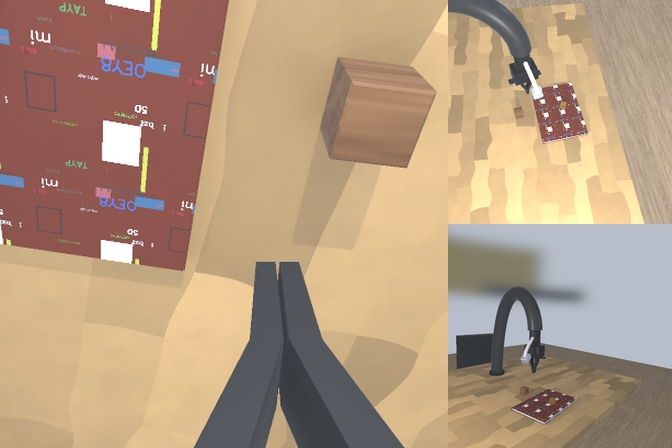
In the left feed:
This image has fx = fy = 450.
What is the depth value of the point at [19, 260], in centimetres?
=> Roughly 25.7 centimetres.
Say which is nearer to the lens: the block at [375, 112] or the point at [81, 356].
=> The block at [375, 112].
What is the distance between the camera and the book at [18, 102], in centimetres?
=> Roughly 19.2 centimetres.
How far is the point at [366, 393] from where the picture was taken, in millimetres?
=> Roughly 320 millimetres.
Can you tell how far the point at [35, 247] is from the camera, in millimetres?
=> Roughly 238 millimetres.
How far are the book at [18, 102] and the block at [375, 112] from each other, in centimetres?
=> Roughly 14.4 centimetres.
